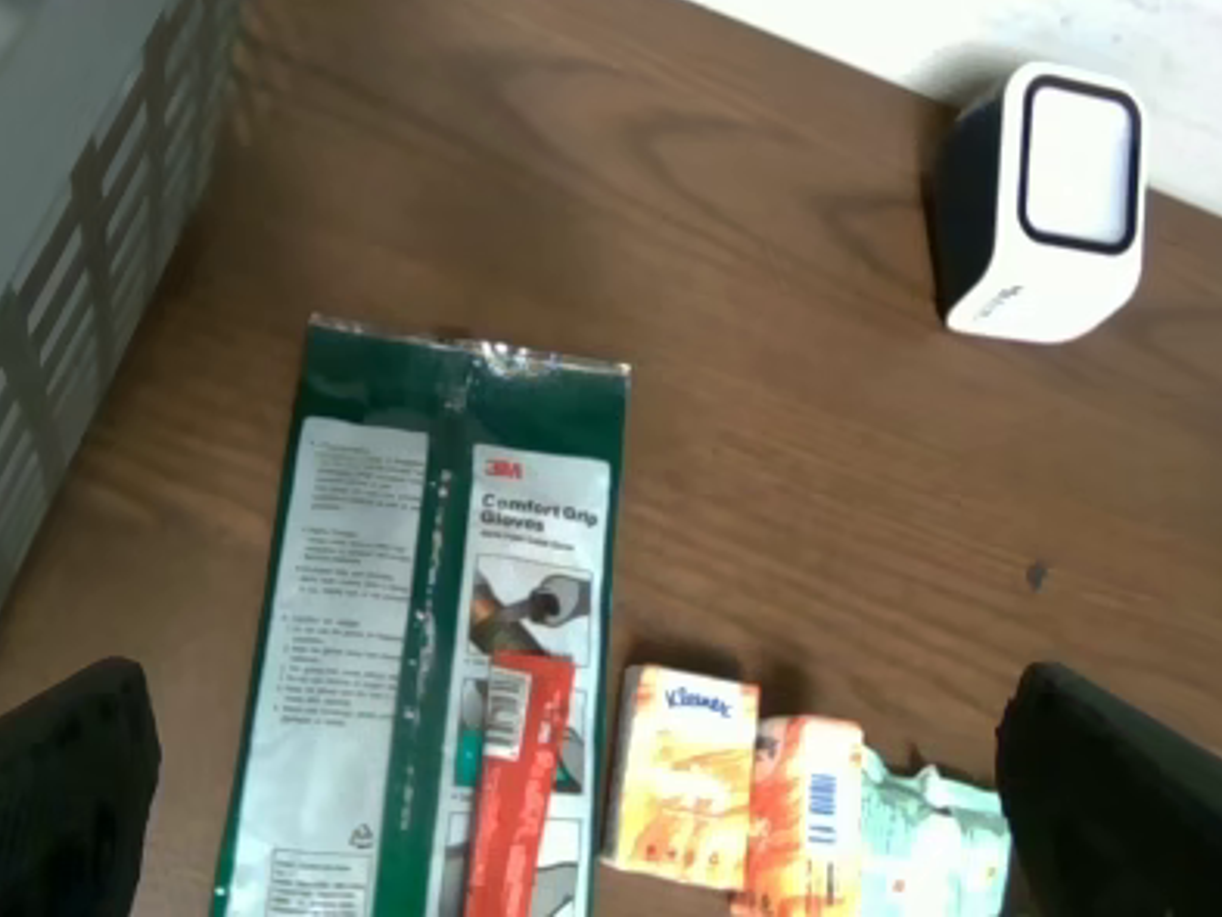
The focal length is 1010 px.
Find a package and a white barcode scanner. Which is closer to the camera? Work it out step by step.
Package: pixel (455, 439), depth ~ 42.4 cm
White barcode scanner: pixel (1036, 191), depth ~ 48.9 cm
Depths: 42.4 < 48.9
Closer to the camera: package
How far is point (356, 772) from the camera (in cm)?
36.3
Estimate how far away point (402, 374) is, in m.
0.431
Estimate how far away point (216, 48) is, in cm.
31.1
